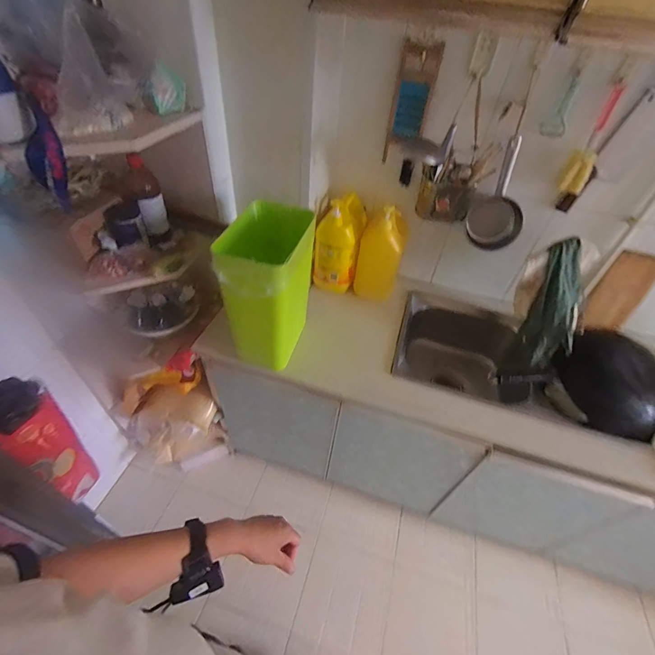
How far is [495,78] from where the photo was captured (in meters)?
0.803

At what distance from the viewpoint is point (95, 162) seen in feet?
2.521

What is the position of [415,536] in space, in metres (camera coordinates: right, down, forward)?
(0.337, 0.796, 1.306)

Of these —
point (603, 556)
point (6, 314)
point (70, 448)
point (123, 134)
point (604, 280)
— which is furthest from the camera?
point (603, 556)

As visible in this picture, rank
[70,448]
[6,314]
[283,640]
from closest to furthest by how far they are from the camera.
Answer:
[70,448]
[6,314]
[283,640]

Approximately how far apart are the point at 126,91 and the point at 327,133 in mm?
548

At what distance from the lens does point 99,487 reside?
1331 mm

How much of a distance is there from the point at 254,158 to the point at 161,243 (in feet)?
1.086

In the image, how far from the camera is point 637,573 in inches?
46.91

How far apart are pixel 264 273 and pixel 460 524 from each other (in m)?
1.300

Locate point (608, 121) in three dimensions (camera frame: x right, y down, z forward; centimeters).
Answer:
(65.1, -47.9, 79.4)

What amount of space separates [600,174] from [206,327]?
111.8 centimetres

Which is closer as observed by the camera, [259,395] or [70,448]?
[70,448]

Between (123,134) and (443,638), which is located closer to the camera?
(123,134)

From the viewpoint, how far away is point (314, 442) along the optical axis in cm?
122.0

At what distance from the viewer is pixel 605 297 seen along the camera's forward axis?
1.042 meters

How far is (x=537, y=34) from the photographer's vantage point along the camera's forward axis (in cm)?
73.6

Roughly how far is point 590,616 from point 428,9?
6.315ft

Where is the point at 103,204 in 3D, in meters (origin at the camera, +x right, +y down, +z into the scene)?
(-0.502, -0.276, 0.767)

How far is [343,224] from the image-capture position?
0.988 m

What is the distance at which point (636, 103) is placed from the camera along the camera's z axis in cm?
76.1

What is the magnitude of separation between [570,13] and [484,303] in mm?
842
